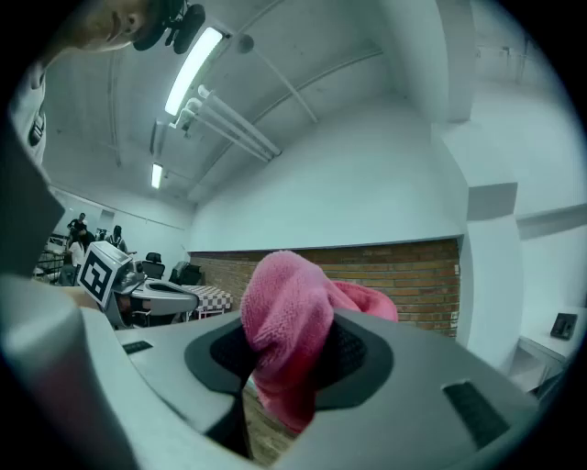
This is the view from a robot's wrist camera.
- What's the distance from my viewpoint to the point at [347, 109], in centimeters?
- About 122.6 cm.
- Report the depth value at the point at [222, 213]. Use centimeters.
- About 236.3 cm.
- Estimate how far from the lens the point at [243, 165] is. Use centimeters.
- About 232.3 cm.
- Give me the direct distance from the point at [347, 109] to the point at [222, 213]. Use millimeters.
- About 2477 mm.
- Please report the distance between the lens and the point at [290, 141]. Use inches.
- About 65.8 in.
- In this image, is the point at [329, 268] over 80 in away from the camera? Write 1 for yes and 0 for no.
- 0
